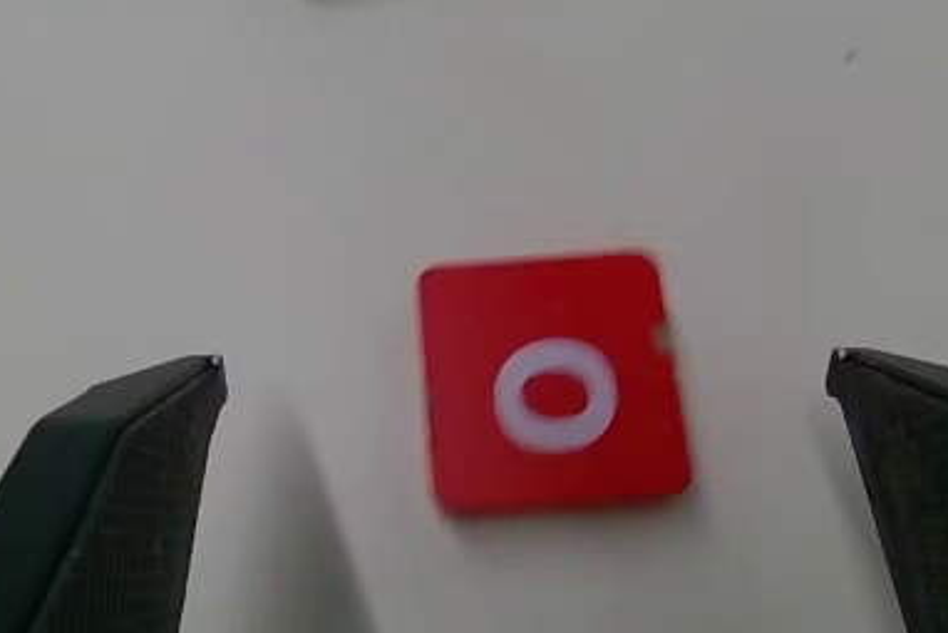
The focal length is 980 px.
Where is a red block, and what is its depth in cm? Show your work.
Position in the image: (547, 351)
Edges: (545, 259), (564, 509)
Span in pixels = sqrt((564 - 545)^2 + (509 - 259)^2) = 251 px
True span ≈ 3.2 cm
Distance from the camera = focal length * true span / span in pixels = 980 * 3.2 / 251 = 12.5 cm
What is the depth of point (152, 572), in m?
0.08
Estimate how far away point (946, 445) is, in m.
0.08
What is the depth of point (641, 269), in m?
0.13
